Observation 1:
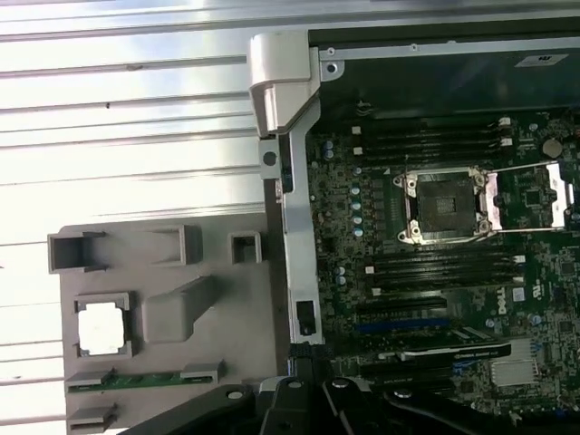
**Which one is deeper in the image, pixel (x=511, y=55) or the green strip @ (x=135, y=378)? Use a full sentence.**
Of the green strip @ (x=135, y=378) and pixel (x=511, y=55), the one with the larger depth is the green strip @ (x=135, y=378).

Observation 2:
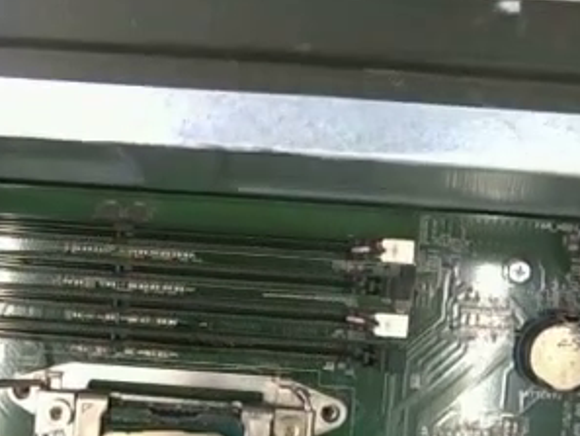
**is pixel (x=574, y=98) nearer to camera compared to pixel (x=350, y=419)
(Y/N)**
Y

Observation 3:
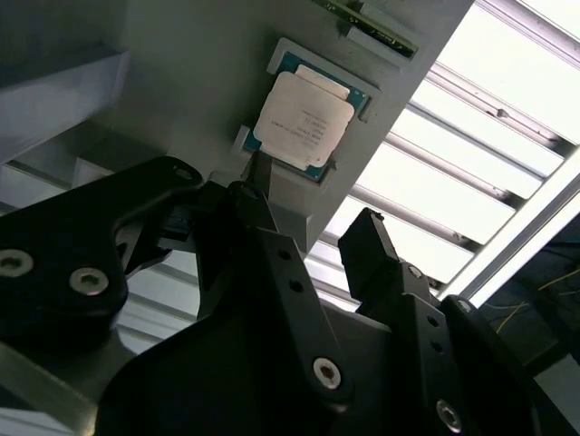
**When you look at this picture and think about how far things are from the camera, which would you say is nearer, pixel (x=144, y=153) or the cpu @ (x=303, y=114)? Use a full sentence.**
Measured from the camera, the closer of pixel (x=144, y=153) and the cpu @ (x=303, y=114) is the cpu @ (x=303, y=114).

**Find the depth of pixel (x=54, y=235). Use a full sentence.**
The distance from the camera to pixel (x=54, y=235) comes out to 6.8 cm.

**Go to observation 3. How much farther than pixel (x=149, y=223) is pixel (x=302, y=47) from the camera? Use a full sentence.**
The distance from the camera to pixel (x=302, y=47) exceeds that to pixel (x=149, y=223) by 7.2 cm.

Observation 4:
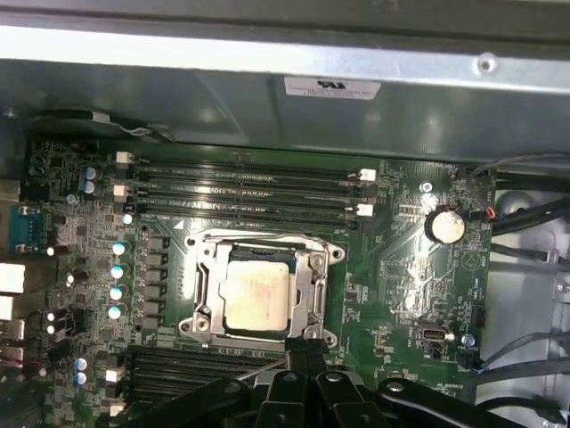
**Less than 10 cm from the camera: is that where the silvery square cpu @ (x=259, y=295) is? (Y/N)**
N

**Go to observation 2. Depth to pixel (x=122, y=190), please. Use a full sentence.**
The estimated depth of pixel (x=122, y=190) from the camera is 23.4 cm.

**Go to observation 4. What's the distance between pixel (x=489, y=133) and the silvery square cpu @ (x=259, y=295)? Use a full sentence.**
The vector from pixel (x=489, y=133) to the silvery square cpu @ (x=259, y=295) has a length of 15.3 cm.

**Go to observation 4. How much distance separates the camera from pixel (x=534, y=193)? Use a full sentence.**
The scene depth at pixel (x=534, y=193) is 23.9 cm.

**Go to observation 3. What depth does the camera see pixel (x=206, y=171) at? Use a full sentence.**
Pixel (x=206, y=171) is at a depth of 21.6 cm.

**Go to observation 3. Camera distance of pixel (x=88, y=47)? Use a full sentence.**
Pixel (x=88, y=47) lies at roughly 18.2 cm from the camera.

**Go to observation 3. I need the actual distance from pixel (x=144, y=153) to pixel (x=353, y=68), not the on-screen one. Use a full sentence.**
The distance separating pixel (x=144, y=153) and pixel (x=353, y=68) is roughly 12.7 cm.

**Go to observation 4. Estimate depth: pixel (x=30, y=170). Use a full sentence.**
In camera coordinates, pixel (x=30, y=170) has a depth of 23.1 cm.

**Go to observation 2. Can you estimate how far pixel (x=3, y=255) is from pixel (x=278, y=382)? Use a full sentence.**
Measured point to point, pixel (x=278, y=382) and pixel (x=3, y=255) are 9.3 cm apart.

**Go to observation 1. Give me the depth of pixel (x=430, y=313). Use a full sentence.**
Looking through the camera, pixel (x=430, y=313) is about 35.9 cm away.

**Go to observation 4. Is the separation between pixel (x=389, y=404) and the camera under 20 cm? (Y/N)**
Y

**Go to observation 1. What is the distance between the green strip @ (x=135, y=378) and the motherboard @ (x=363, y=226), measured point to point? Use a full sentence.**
The estimated distance from the motherboard @ (x=363, y=226) to the green strip @ (x=135, y=378) is 27.0 cm.

